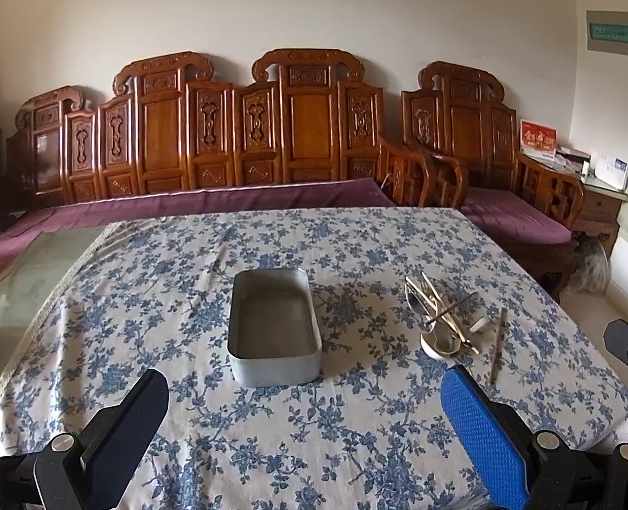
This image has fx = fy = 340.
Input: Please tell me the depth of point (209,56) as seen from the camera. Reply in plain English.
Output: About 136cm from the camera.
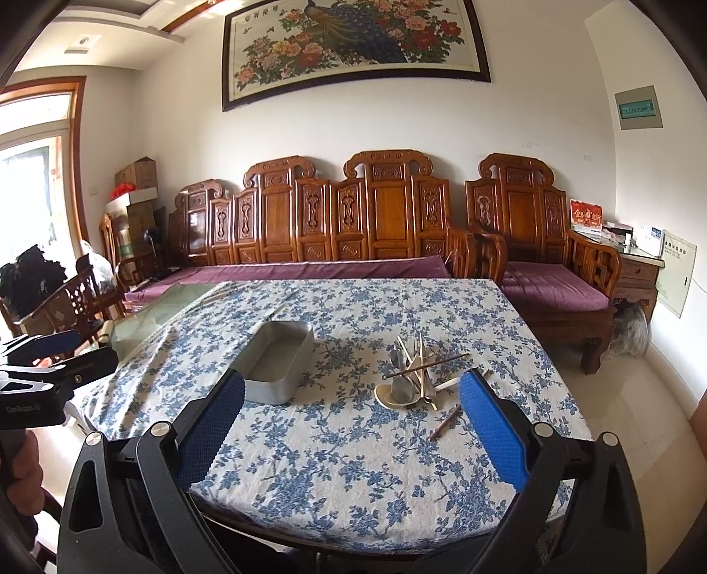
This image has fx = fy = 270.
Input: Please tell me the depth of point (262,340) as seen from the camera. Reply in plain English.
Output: About 59cm from the camera.
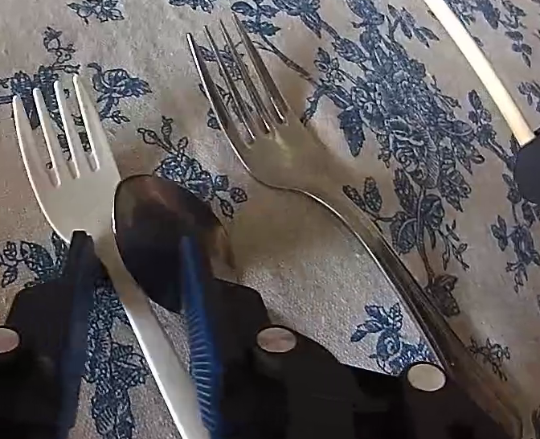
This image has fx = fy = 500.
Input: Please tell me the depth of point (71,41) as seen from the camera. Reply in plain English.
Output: About 15cm from the camera.
